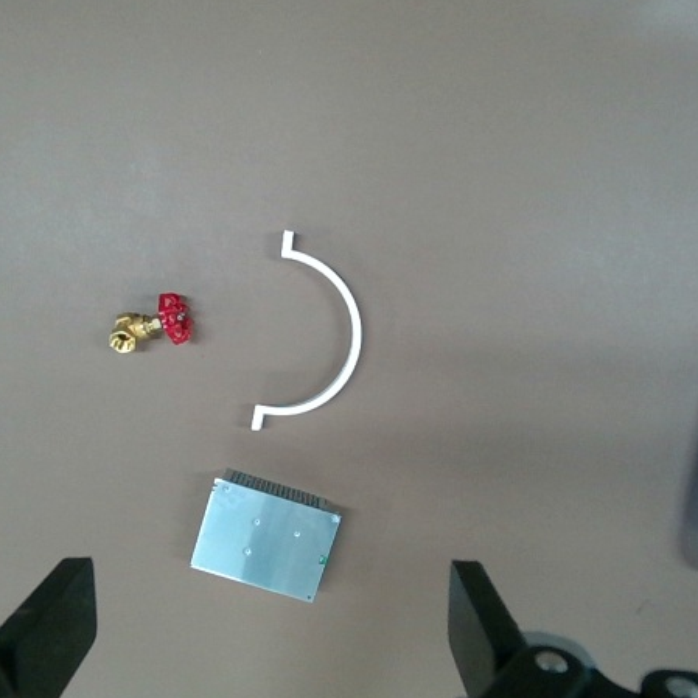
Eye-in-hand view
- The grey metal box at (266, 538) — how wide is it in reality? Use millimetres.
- About 132 mm across.
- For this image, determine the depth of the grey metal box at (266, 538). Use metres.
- The camera is 0.601 m from the grey metal box at (266, 538).
